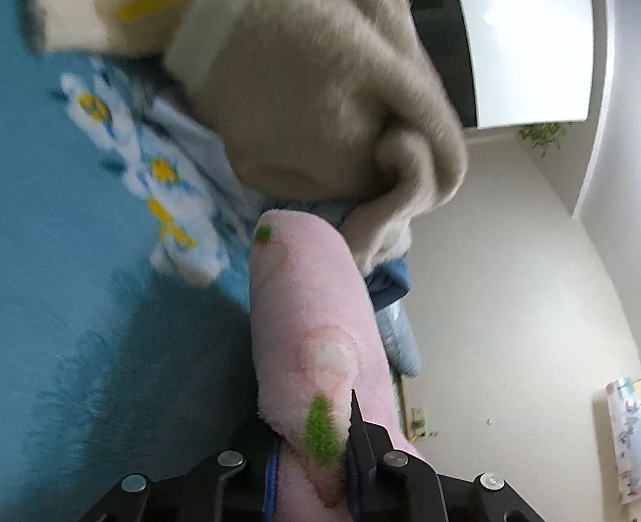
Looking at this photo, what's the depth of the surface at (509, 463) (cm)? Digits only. 157.2
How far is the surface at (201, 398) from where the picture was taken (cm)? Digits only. 15.6
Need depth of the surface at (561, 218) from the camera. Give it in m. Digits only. 2.367
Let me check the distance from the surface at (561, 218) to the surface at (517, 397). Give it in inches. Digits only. 67.8
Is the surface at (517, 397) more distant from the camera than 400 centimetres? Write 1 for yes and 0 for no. 0
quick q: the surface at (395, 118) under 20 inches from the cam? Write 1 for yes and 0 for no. 1
